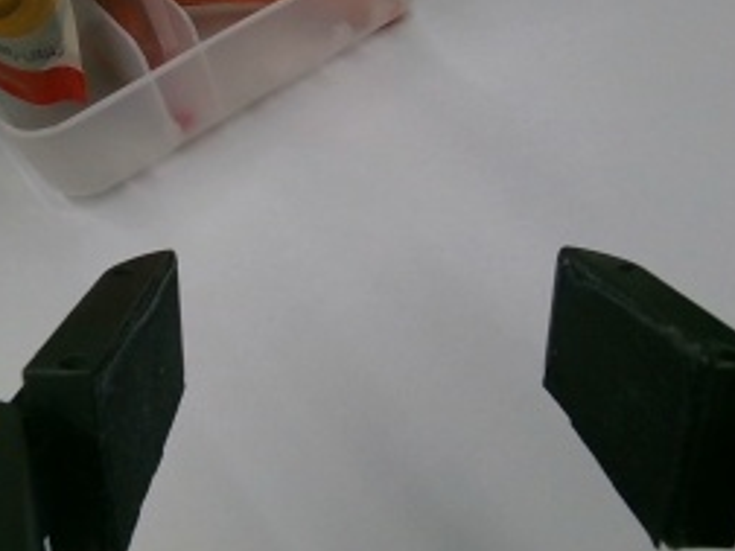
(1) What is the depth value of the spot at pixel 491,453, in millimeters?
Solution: 214 millimeters
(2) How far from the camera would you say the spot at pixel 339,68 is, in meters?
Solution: 0.318 meters
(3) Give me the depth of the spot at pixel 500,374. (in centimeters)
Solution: 22.9 centimeters
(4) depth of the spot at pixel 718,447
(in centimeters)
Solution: 7.3 centimeters
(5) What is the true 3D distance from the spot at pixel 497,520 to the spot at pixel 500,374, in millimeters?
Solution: 49 millimeters
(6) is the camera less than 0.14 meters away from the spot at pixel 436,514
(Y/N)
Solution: N
